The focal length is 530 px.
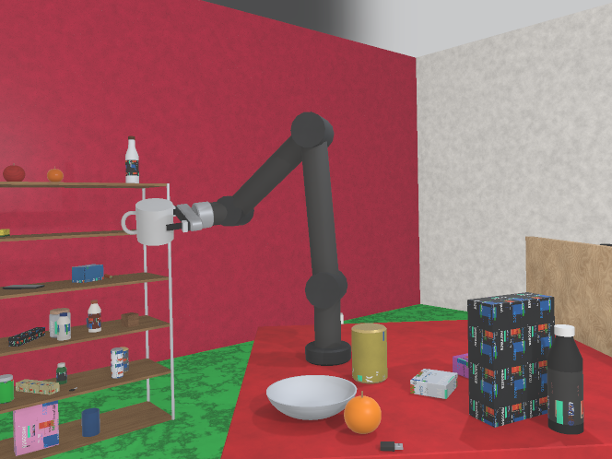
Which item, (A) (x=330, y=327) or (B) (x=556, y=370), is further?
(A) (x=330, y=327)

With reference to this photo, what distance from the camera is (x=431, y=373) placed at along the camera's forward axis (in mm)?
1059

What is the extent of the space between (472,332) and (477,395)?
10.6 cm

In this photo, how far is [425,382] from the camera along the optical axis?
1011 mm

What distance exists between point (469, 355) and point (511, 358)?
0.229 feet

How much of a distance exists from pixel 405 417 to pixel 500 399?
162 millimetres

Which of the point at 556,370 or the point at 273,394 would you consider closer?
the point at 556,370

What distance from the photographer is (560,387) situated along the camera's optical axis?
82.9 cm

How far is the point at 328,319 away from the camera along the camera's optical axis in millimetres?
1233

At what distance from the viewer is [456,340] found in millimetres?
1406

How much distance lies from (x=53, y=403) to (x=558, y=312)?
205.5 cm

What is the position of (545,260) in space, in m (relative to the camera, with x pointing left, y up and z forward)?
(-0.703, -0.091, 1.529)

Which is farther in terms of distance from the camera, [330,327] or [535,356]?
[330,327]

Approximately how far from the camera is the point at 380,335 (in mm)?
1087

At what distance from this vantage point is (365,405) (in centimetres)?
84.3

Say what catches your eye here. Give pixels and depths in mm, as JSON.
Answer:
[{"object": "box", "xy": [509, 356], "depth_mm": 870}, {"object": "bowl", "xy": [311, 395], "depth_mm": 1007}, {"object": "mug", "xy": [152, 221], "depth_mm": 1319}]

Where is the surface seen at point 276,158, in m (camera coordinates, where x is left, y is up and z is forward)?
(0.074, 0.174, 1.298)

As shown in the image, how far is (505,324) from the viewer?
865 millimetres
